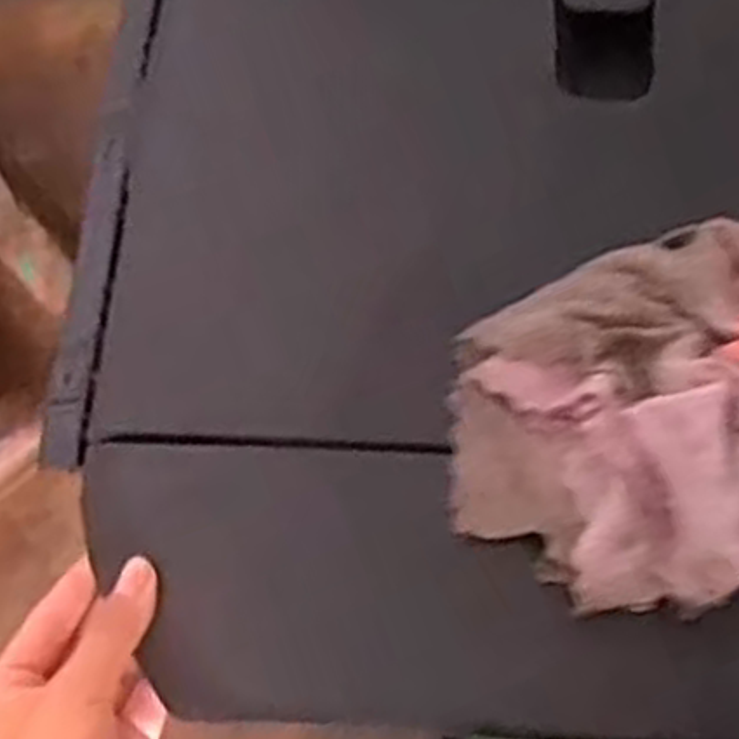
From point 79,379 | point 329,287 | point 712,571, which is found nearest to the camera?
point 712,571

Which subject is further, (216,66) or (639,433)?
(216,66)

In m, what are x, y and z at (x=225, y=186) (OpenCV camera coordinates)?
(-0.063, -0.082, 0.546)

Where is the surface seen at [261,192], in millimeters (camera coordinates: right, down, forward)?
(-47, -79, 538)

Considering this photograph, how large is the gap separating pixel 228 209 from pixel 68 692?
8.65 inches

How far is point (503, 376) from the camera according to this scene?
1.443ft

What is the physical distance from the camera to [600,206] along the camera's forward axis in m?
0.49

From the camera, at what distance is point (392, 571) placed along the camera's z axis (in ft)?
1.42

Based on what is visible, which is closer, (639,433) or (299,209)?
(639,433)

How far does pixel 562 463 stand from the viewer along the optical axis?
425 millimetres

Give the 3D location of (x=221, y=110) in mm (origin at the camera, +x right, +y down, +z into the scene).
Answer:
(-66, -119, 562)

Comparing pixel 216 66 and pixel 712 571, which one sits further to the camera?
pixel 216 66

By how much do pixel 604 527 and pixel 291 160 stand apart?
232mm

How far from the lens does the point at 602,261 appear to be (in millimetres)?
439

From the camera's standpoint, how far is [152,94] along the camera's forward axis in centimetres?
59.2

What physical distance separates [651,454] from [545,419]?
0.159ft

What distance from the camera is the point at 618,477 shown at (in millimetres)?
404

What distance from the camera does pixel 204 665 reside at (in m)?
0.45

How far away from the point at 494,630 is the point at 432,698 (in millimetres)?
32

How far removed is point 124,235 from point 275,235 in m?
0.09

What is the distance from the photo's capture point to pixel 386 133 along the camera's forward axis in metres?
0.54

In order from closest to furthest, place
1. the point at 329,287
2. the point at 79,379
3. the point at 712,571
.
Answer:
1. the point at 712,571
2. the point at 329,287
3. the point at 79,379

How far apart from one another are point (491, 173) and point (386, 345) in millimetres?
91
